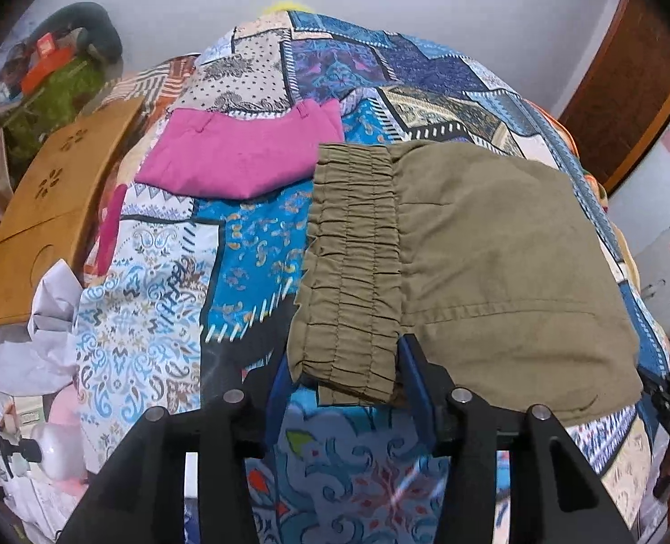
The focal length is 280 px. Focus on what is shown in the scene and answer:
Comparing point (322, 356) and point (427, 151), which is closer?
point (322, 356)

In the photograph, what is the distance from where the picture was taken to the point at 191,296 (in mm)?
214

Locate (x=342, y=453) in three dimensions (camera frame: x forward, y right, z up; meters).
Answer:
(0.111, 0.003, -0.086)

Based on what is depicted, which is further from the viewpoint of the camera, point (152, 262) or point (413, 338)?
point (152, 262)

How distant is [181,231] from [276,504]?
24.7 cm

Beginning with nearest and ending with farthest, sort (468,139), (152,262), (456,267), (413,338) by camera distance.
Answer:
(413,338)
(456,267)
(152,262)
(468,139)

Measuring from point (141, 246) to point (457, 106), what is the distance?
42.4 centimetres

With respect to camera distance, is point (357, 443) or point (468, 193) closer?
point (357, 443)

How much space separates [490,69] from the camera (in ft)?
4.014

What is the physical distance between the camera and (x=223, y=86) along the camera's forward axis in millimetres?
366

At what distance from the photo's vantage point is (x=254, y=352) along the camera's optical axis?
0.176 m

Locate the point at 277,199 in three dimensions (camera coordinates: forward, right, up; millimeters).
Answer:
(278, -61, 76)

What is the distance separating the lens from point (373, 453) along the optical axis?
0.109 m

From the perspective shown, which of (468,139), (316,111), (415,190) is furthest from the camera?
(316,111)

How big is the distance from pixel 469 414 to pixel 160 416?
90 mm

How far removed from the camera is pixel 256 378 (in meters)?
0.086

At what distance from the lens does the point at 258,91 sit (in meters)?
0.383

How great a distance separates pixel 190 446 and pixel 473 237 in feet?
0.515

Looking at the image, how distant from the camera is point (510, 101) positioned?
395mm

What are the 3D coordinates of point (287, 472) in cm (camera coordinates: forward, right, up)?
(10.8, -2.5, -9.8)

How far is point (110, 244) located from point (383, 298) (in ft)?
0.863

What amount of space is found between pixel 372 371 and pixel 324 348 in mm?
22

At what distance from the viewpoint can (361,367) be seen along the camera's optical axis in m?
0.111
